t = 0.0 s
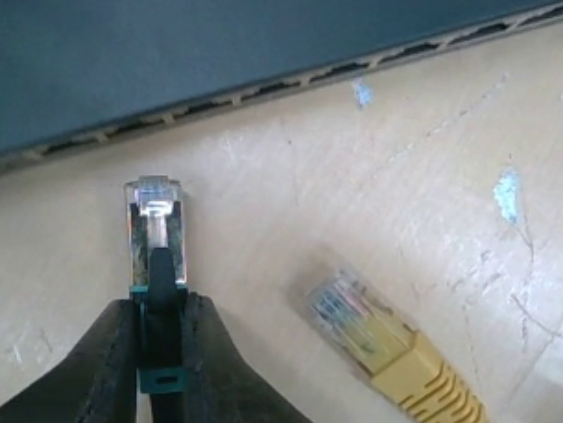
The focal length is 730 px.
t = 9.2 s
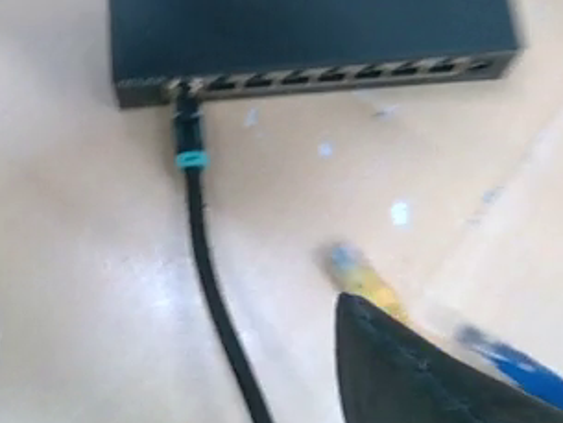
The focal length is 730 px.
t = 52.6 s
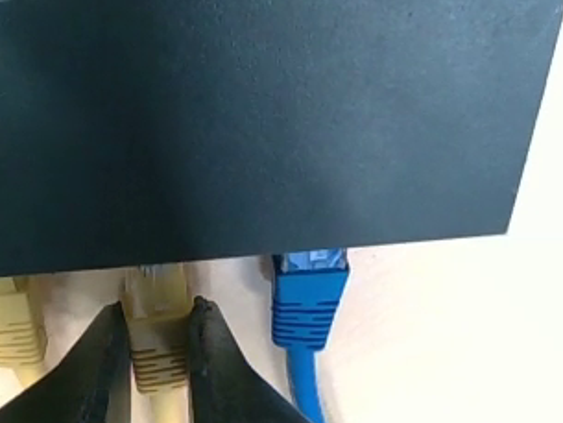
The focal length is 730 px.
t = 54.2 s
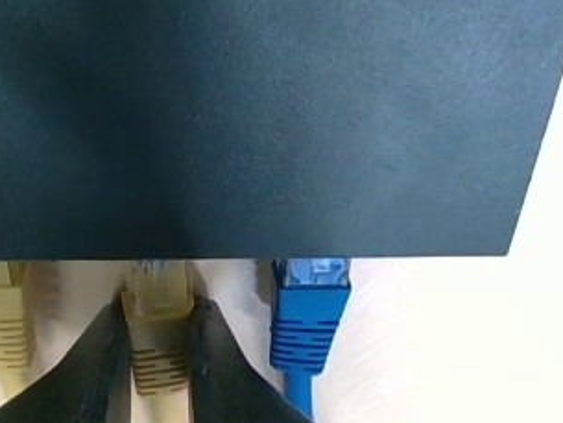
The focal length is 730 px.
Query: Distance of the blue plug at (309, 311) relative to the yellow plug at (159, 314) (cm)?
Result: 2.8 cm
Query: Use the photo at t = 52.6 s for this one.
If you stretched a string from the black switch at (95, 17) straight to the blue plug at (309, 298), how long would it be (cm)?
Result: 7.2 cm
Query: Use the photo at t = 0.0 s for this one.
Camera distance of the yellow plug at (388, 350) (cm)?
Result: 15.1 cm
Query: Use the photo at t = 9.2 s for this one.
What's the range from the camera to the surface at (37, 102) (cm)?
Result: 29.1 cm
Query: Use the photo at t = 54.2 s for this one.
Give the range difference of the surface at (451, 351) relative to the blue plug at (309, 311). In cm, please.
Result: 2.9 cm
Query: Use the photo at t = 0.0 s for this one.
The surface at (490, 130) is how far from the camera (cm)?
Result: 16.3 cm
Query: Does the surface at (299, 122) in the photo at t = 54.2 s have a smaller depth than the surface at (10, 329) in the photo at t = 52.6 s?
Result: yep
